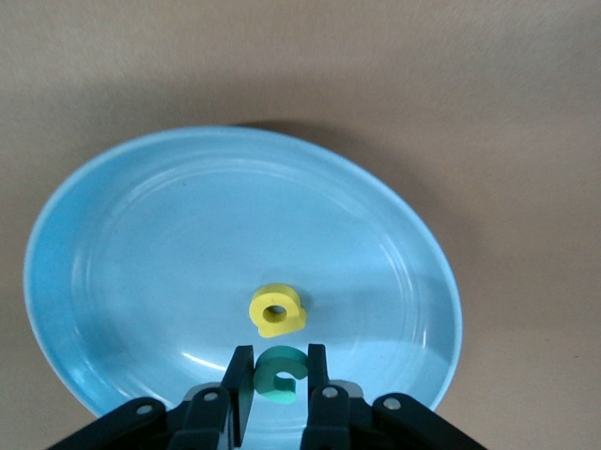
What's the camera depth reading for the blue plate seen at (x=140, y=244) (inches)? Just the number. 6.7
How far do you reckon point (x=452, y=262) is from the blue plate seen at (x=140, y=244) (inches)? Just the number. 5.7
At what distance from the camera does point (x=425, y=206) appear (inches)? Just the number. 6.1
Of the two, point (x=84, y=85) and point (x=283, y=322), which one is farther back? point (x=283, y=322)
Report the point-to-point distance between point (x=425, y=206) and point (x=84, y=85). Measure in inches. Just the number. 5.9
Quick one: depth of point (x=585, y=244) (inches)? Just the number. 6.2
